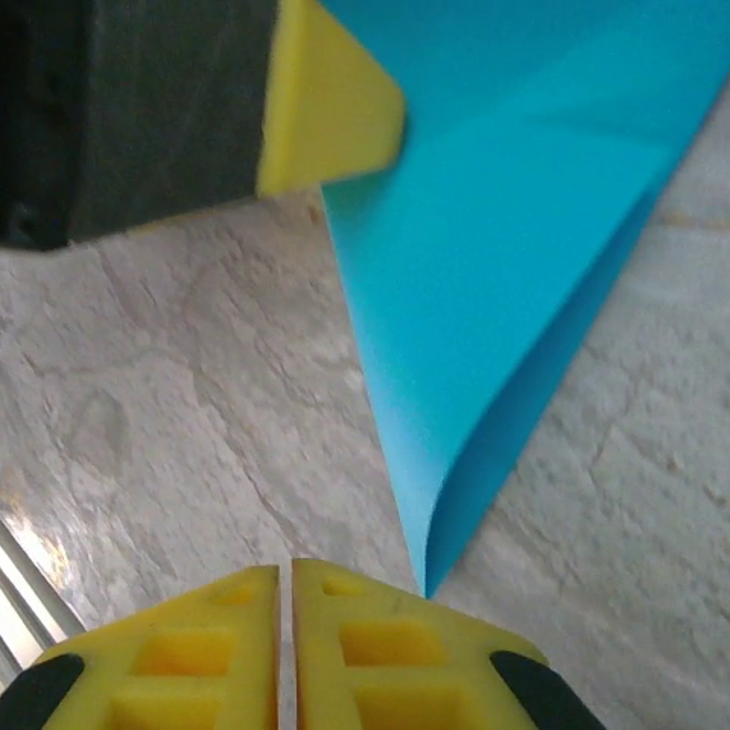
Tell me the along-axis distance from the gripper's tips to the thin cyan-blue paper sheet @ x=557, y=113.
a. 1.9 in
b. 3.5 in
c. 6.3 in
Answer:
a.
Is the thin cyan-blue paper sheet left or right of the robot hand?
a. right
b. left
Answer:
a.
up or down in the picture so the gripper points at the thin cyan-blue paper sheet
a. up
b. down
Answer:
a.
